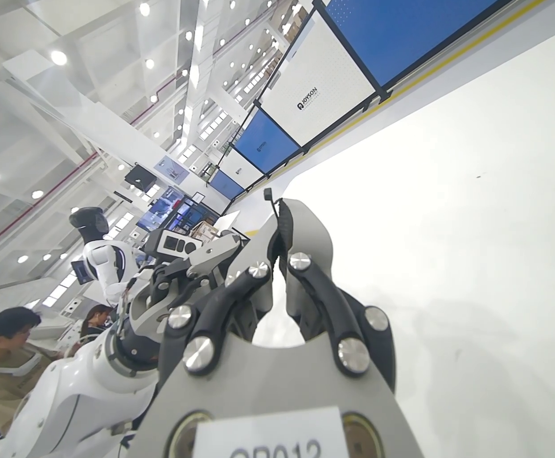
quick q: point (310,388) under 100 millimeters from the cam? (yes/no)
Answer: Yes
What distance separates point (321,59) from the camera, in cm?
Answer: 172.8 centimeters
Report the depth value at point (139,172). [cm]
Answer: 402.3 centimeters
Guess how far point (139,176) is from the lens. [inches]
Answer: 159.3 inches
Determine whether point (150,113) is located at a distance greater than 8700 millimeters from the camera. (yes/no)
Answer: No
